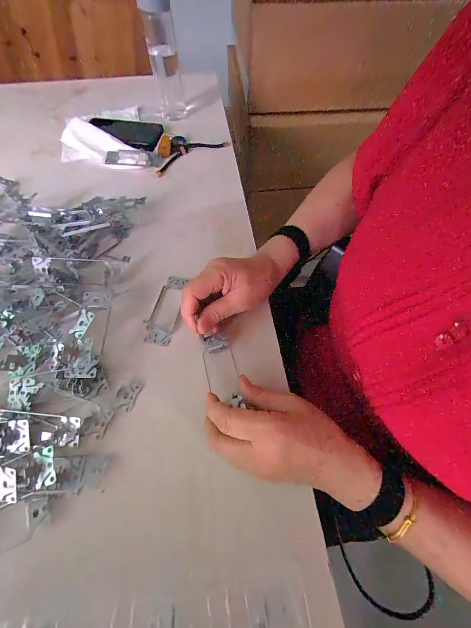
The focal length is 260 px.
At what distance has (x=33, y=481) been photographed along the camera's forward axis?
0.24 meters

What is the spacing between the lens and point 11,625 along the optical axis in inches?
7.94

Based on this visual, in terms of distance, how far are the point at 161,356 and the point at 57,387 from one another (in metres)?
0.12

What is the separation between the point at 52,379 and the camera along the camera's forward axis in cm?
29.9

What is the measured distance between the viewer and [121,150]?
511 mm

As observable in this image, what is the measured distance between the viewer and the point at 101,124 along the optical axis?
551mm

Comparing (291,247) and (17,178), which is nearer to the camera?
(291,247)

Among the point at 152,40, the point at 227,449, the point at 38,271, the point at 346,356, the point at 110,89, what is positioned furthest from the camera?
the point at 110,89

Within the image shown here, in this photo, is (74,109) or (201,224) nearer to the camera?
(201,224)

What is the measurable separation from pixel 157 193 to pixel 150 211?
0.163 feet

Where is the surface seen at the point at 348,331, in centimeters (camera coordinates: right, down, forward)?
(13.7, 2.1, 31.8)

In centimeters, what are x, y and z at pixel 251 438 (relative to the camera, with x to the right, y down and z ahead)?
(1.5, 11.1, 23.5)

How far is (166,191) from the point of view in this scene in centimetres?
47.3

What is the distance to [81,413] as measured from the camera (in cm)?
29.1

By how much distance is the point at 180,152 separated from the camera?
0.52m

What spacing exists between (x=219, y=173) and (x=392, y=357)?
43.0 centimetres

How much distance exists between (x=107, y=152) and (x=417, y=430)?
655 millimetres

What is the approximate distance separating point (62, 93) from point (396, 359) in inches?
34.26

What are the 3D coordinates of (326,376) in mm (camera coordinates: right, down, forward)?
(109, 74, 314)

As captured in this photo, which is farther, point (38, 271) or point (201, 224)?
point (201, 224)

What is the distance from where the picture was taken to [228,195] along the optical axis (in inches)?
18.66

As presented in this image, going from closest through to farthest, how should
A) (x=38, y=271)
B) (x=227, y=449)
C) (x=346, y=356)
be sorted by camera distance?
(x=227, y=449)
(x=346, y=356)
(x=38, y=271)

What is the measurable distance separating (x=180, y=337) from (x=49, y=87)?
73.7 centimetres
